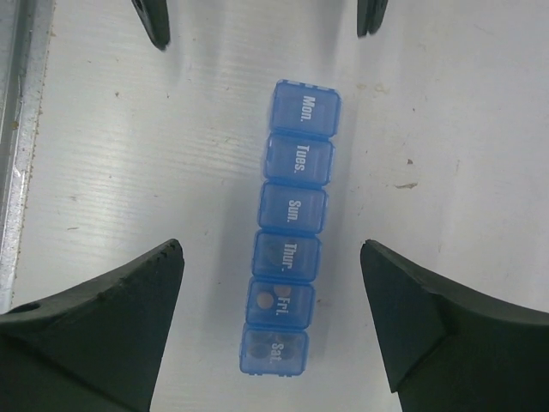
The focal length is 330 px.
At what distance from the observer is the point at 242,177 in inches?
8.26

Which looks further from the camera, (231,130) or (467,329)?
(231,130)

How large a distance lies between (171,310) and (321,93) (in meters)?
0.139

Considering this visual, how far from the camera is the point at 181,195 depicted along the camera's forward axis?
0.205 meters

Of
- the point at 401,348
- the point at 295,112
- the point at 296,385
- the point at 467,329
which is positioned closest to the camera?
the point at 467,329

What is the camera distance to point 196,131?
0.204 meters

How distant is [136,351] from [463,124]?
0.787ft

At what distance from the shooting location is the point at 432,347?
8.5 centimetres

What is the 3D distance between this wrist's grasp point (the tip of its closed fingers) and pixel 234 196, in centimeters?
7.0

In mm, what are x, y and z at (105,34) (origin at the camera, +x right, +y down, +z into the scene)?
(-99, -101, 193)

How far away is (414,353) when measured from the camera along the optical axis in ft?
0.315

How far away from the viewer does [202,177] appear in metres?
0.206

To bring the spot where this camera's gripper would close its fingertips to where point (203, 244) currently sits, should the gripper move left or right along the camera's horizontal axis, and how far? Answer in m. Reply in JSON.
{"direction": "left", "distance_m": 0.044}

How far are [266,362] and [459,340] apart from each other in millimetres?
143

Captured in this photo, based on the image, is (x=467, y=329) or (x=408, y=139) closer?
(x=467, y=329)

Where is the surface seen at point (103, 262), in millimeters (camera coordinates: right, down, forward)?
(-104, 32, 200)

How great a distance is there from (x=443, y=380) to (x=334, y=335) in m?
0.151

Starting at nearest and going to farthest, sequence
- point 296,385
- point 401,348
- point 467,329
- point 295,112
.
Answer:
point 467,329, point 401,348, point 295,112, point 296,385

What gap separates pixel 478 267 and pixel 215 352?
193 mm

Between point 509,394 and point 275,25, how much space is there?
0.214 m

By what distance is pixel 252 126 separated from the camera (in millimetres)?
209

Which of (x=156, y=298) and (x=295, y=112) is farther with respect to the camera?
(x=295, y=112)

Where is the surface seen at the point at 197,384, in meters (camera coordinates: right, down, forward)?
(-0.050, 0.112, 0.212)

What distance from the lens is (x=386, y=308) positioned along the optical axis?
12.0 cm

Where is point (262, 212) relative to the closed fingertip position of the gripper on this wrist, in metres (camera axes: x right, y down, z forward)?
(-0.006, -0.015, 0.042)

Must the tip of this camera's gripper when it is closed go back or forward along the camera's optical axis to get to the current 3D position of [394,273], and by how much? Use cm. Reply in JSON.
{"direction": "back", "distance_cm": 3.7}

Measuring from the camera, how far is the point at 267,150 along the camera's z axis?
0.617 feet
